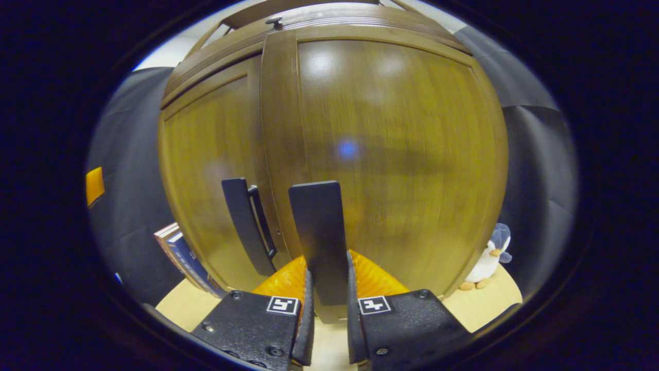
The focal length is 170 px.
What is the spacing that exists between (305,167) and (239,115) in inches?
3.42

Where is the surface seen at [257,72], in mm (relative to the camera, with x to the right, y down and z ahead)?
(-69, -125, 106)

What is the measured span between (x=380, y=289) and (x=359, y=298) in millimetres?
14

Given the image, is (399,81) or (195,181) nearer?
(399,81)

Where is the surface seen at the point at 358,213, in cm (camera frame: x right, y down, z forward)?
(2.4, 2.4, 14.3)

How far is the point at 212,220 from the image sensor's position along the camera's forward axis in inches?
6.61

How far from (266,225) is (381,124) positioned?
14.1 centimetres

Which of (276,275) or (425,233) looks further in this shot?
(425,233)

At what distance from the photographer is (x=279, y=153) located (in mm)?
130

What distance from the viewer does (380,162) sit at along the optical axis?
12.6 centimetres

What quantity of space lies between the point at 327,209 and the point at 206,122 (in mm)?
165

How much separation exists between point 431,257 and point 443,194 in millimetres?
94

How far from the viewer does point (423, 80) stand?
94 millimetres

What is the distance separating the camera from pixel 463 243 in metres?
0.144

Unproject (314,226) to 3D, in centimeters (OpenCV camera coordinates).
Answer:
(-1.0, 2.6, 10.0)

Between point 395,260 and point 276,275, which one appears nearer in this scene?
point 276,275

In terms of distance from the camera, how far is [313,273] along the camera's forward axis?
0.105 metres

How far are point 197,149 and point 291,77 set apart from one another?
0.439 ft

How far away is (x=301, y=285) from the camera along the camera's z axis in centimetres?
8.3

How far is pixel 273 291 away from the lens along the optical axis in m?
0.075

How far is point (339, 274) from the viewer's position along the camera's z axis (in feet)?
0.347
